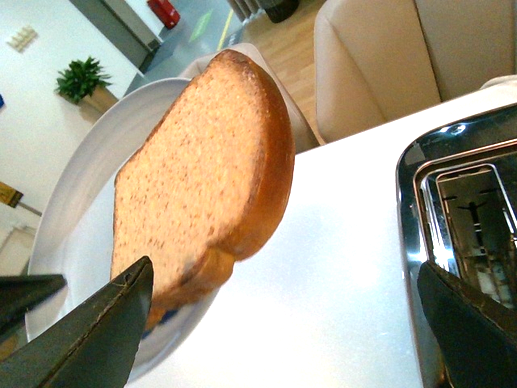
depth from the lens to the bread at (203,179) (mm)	134
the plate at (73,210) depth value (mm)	268
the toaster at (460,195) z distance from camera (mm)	261
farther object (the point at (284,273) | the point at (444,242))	point at (284,273)
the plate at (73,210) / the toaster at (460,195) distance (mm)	320
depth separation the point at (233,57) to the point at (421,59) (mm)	508
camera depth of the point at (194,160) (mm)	145
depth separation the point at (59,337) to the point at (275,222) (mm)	47
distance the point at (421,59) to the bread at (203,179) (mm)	689
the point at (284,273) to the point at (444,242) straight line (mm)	323
